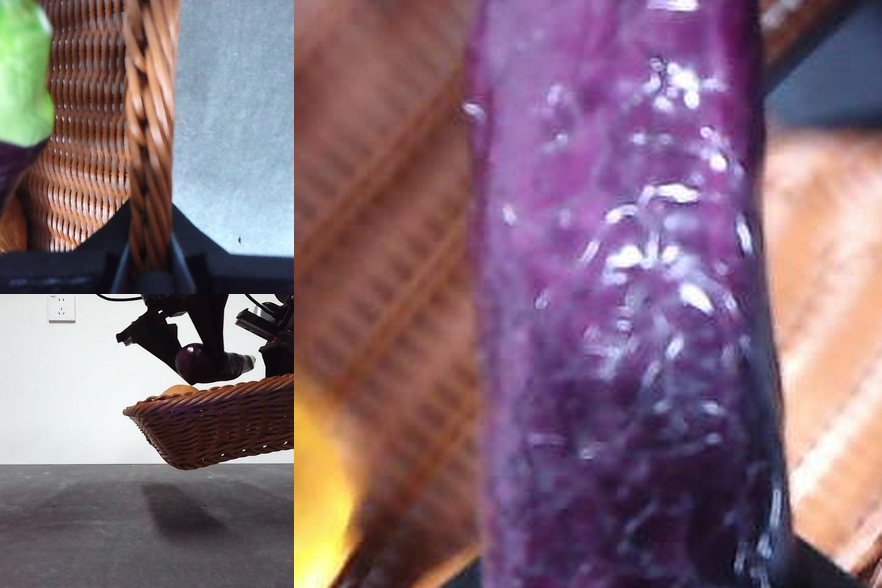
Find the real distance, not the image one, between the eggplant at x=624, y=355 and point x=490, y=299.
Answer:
approximately 1.5cm
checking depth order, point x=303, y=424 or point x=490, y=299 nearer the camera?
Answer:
point x=490, y=299
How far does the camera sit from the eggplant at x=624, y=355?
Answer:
approximately 9.0cm
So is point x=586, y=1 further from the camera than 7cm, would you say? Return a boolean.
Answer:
true
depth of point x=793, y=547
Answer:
approximately 9.6cm
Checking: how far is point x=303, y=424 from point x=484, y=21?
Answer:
approximately 11.0cm
